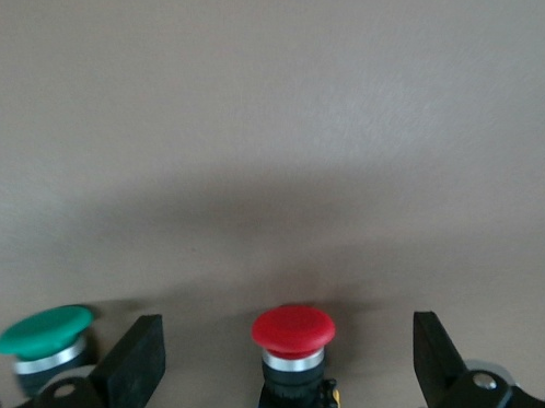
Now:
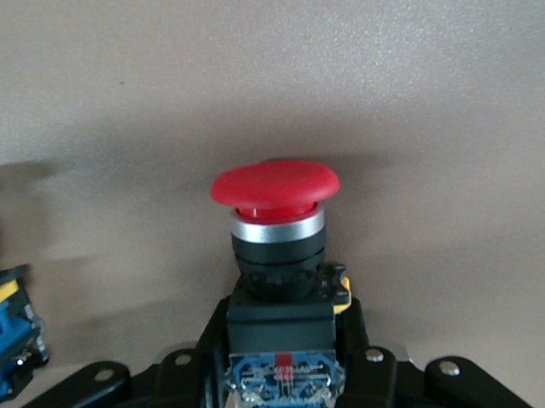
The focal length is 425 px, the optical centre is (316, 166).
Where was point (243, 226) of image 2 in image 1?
[270, 357]
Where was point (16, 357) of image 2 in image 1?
out of view
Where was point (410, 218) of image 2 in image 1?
[386, 345]
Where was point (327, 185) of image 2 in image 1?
[327, 333]
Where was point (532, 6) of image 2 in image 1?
[465, 206]
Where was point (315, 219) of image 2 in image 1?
[318, 355]
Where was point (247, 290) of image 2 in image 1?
[271, 400]
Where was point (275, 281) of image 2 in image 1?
[293, 394]
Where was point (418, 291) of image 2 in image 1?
[392, 398]
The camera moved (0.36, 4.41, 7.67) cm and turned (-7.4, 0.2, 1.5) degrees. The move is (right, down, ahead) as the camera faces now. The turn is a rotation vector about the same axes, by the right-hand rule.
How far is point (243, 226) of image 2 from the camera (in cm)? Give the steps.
Match in image 1: (270, 357)
Lens distortion: small
Without the rotation = (270, 357) rotated by (7.4, -0.2, -1.5) degrees = (275, 295)
Shift in y = 295 - 226 = 69 px
Pixels from centre = 295 - 166 = 129 px
Depth = (focal length × move down - pixels from centre × move ahead) / shift = (425 × 4.41 - 129 × 7.67) / 69 = (1874.25 - 989.43) / 69 = 884.82 / 69 = 12.8 cm
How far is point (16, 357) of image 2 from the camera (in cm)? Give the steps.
Match in image 1: out of view, so can't triangulate
Depth ≈ 15.0 cm
